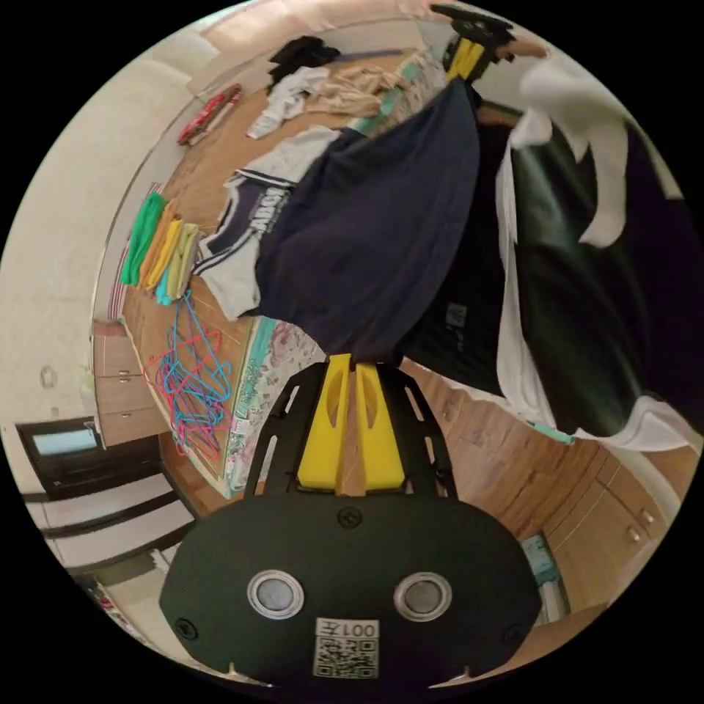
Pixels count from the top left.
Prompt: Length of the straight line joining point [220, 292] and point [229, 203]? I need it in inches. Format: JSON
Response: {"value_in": 13.0}

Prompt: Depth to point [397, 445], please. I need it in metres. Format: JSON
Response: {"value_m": 0.072}

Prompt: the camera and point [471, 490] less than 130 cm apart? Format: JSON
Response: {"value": true}

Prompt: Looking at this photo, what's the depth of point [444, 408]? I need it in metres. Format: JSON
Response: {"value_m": 0.831}

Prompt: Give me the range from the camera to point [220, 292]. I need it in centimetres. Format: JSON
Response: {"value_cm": 44.4}

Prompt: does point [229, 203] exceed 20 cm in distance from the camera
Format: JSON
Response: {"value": true}

